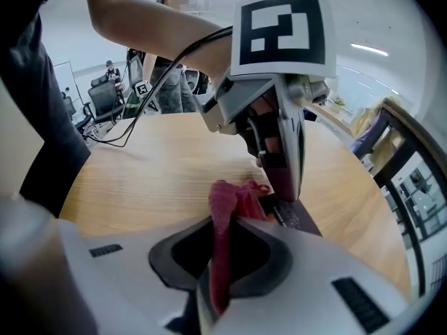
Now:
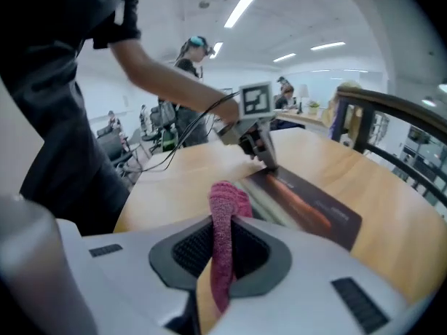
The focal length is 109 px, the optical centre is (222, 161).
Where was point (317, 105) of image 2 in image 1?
[342, 104]
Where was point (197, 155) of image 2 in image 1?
[172, 132]
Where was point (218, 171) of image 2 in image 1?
[187, 178]
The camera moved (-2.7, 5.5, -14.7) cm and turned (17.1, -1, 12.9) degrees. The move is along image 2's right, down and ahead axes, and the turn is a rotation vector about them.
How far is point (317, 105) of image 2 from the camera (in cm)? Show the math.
In image 1: (342, 104)
Lens distortion: too large to triangulate
Depth by eye ~ 102.1 cm
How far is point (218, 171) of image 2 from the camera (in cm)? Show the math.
In image 1: (187, 178)
Lens distortion: small
With the camera's turn undone = (187, 178) rotated by (-17.1, 1, -12.9) degrees = (194, 222)
Parallax in y = 222 - 171 = 51 px
Pixels from centre = 222 - 161 = 61 px
Depth = (focal length * move down - pixels from centre * move ahead) / parallax = (109 * 5.5 - 61 * (-14.7)) / 51 = (599.5 - (-896.7)) / 51 = 1496.2 / 51 = 29.3 cm
